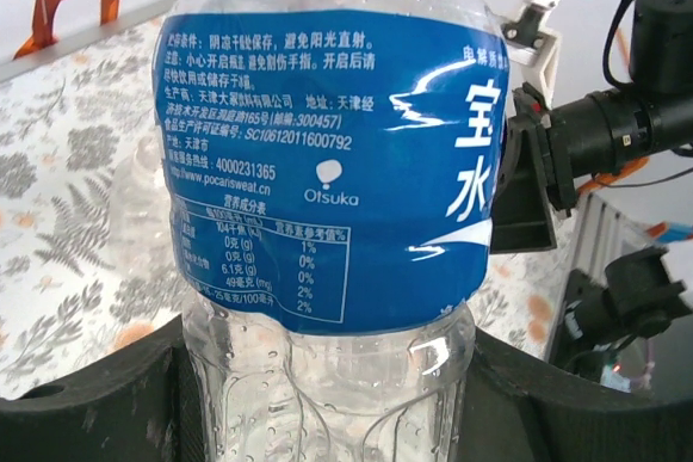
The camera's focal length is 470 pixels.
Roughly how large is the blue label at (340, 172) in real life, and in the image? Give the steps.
Actual size: about 5.6 cm
Endpoints: (166, 172), (496, 172)
Apparent size = 496 - 166 = 330 px
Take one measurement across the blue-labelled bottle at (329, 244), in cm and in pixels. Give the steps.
Actual size: about 5.6 cm
Endpoints: (173, 244), (488, 244)
Apparent size = 488 - 173 = 315 px
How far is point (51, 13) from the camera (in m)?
0.573
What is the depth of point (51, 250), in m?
0.440
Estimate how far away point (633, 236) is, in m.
0.810
